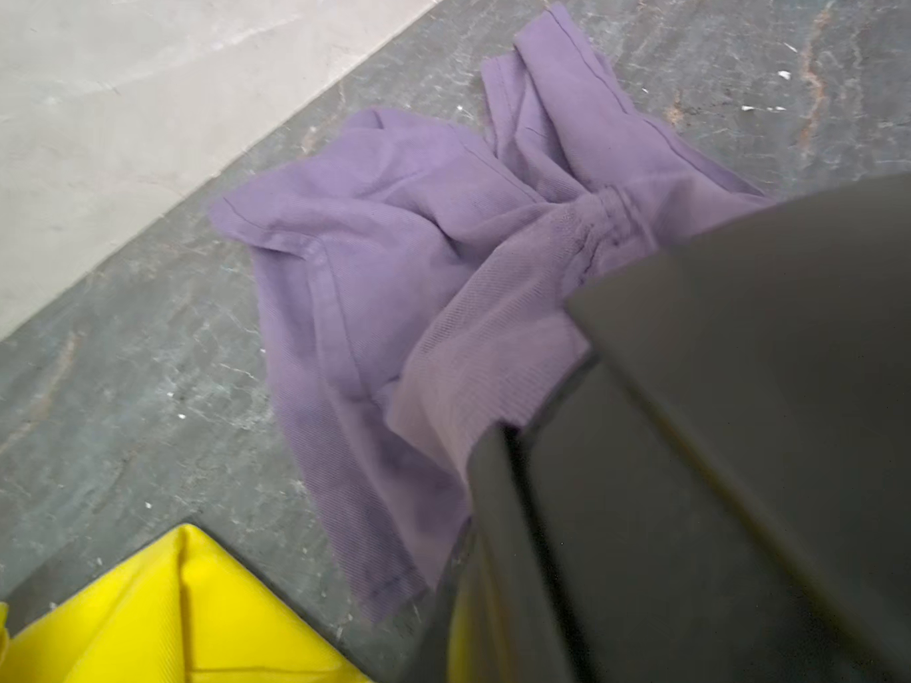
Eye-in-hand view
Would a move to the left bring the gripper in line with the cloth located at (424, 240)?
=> yes
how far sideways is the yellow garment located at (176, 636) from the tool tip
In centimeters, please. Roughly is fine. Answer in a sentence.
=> The TCP must translate sideways to align with the yellow garment located at (176, 636), by 20cm left.
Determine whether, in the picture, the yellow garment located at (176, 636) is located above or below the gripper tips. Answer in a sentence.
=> The yellow garment located at (176, 636) appears below the gripper tips in the picture.
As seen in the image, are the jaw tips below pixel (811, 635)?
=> No.
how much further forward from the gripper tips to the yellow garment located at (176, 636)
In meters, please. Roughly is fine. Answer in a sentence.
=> Depth-wise, along the approach, the yellow garment located at (176, 636) lies in front of the fingers by 0.08m.
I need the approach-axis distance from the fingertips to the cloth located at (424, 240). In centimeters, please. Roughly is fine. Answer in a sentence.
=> Along the tool axis, the cloth located at (424, 240) sits beyond the tool tip by 24cm.
